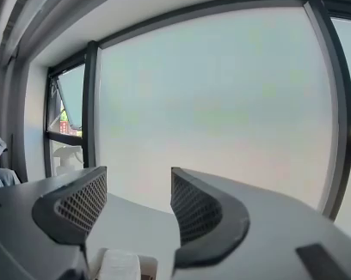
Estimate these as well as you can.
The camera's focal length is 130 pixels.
the spot at pixel column 58, row 78 or the spot at pixel column 146, row 49 in front: The spot at pixel column 146, row 49
the spot at pixel column 227, row 130 or the spot at pixel column 85, row 138 in front: The spot at pixel column 227, row 130
the spot at pixel column 118, row 131 camera range: 87 cm
